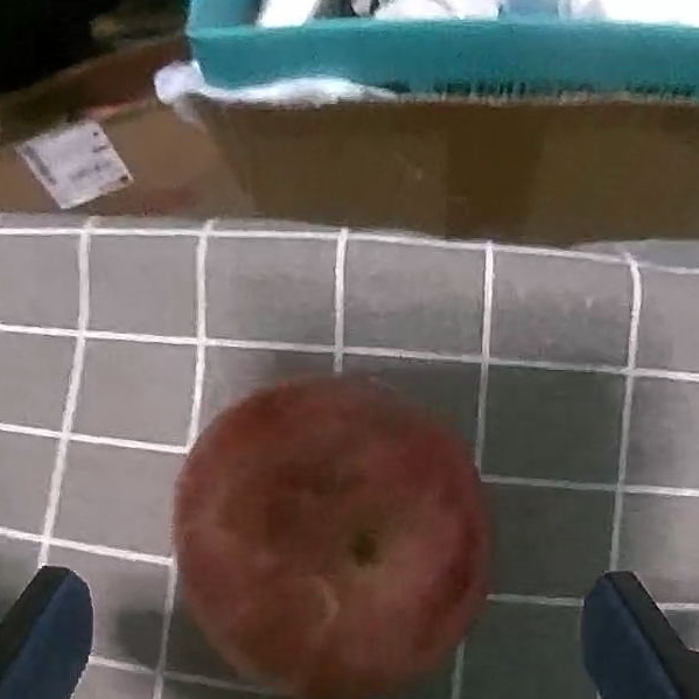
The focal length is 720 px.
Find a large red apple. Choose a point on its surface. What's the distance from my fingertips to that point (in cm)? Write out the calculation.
Where the fingertips would meet: at (344, 590), depth ~ 12.9 cm
Large red apple: at (333, 535), depth ~ 13.6 cm
Forward = object depth - fingertip depth = 13.6 - 12.9 = 0.7 cm
Right of the fingertips ~ -0.2 cm
Down from the fingertips ~ -0.9 cm
Total distance = sqrt(forward**2 + right**2 + down**2) = sqrt(0.7**2 + (-0.2)**2 + (-0.9)**2) = 1.2 cm
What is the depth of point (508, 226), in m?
0.42
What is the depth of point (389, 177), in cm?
37.8
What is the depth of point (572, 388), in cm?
18.9
